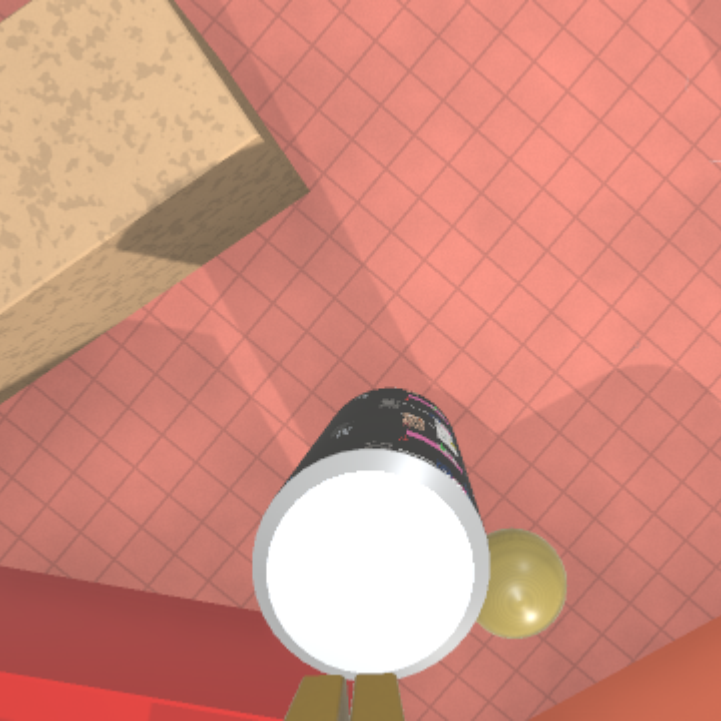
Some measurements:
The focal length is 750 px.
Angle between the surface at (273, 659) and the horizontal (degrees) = 90 deg
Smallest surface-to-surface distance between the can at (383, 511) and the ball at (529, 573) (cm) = 1.9 cm
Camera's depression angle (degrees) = 84 deg
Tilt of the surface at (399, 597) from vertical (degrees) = 90 deg
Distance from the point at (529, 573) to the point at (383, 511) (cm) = 11.8 cm
